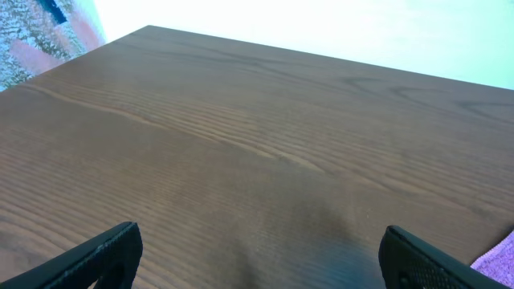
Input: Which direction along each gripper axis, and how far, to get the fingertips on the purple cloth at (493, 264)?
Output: 21.4 cm to the right; 12.9 cm down; 9.3 cm forward.
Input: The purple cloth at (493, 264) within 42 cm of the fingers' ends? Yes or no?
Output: Yes.
